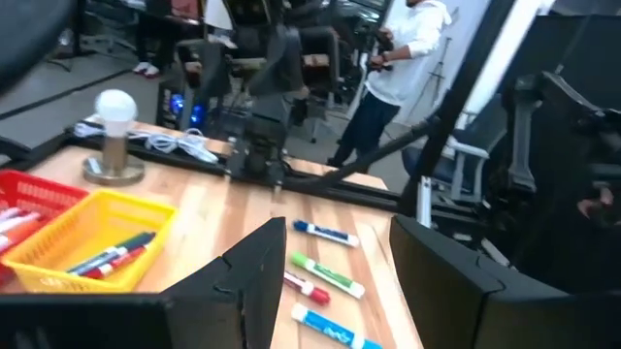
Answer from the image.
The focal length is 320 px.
[request] what is distance between the spot at pixel (562, 15) and the spot at pixel (525, 29)
(in centimeters) Leave out the unit.
[reply] 45
[request] Tell me the distance from the viewpoint to the spot at pixel (293, 239). (in centimeters) Leave out the unit.
[reply] 55
[request] The spot at pixel (327, 145) or the spot at pixel (562, 15): which one is farther away from the camera?
[reply] spot at pixel (327, 145)
[request] Compare the depth of the spot at pixel (424, 266) and the spot at pixel (560, 229); which is closer to the camera?
[reply] spot at pixel (424, 266)
[request] Which object, the spot at pixel (525, 29) or the spot at pixel (462, 264), has more distance to the camera?
[reply] spot at pixel (525, 29)
